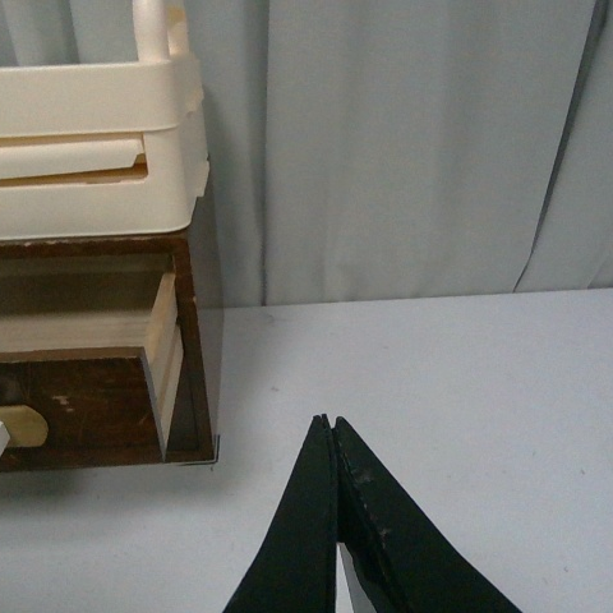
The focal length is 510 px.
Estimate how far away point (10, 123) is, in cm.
30.5
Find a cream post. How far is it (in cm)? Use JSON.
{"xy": [153, 31], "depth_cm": 30.8}
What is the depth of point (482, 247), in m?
0.658
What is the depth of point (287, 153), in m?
0.570
